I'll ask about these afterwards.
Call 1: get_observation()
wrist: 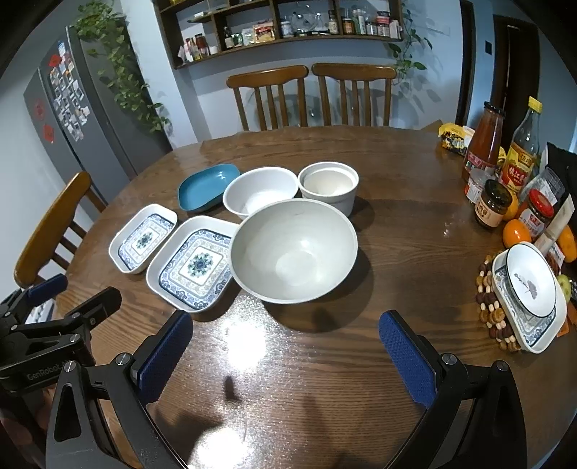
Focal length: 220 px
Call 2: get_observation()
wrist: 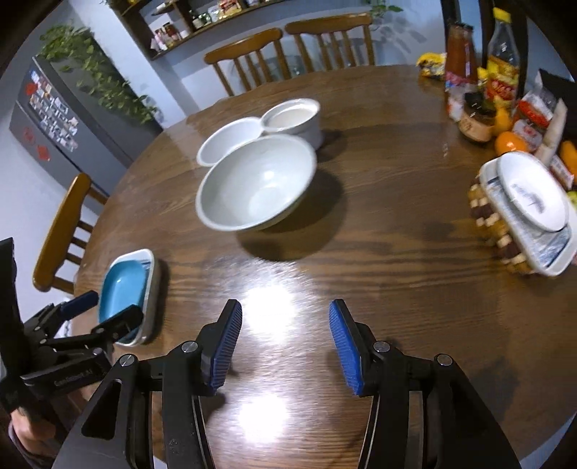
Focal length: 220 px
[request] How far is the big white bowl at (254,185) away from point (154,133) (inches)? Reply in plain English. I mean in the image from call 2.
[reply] 57.9 in
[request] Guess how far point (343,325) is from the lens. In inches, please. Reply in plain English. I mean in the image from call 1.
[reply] The camera is 9.1 in from point (343,325).
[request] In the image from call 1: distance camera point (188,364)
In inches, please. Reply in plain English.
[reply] 8.7 in or so.
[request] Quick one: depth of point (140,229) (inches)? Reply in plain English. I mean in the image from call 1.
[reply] Point (140,229) sits about 15.4 in away.
